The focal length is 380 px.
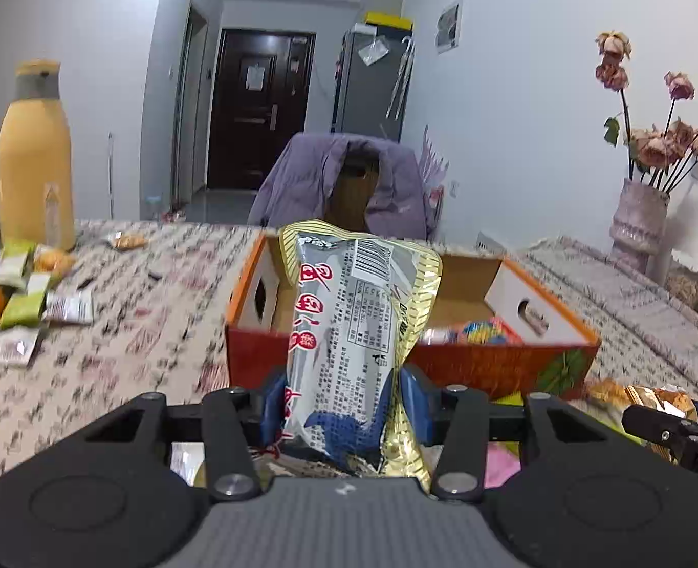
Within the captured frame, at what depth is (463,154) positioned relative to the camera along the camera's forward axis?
6.122 feet

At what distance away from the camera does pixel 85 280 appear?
415 millimetres

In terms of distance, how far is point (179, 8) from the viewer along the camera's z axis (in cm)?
231.0

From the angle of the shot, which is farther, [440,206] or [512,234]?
[440,206]

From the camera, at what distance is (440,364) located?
277 millimetres

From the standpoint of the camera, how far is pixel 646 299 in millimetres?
585

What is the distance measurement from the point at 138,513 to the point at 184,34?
371.1 centimetres

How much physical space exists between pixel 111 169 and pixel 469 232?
2410 millimetres

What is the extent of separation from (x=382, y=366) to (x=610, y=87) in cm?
79.0

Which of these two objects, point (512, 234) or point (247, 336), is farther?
point (512, 234)

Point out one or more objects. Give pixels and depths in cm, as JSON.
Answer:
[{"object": "yellow bottle", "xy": [36, 158], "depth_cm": 38.9}, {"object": "tall silver-and-gold packet", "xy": [350, 327], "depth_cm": 13.1}]

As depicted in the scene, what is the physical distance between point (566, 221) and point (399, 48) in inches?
92.01

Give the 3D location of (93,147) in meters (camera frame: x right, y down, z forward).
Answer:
(-1.839, -0.976, 2.176)

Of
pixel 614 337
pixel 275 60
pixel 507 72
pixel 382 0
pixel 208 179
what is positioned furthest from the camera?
pixel 208 179

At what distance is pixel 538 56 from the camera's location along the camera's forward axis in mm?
1171

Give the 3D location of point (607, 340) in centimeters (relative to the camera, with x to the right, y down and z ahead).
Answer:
(37.2, 8.2, 45.5)

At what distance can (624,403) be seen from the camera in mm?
297

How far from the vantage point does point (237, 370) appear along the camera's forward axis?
0.265 meters
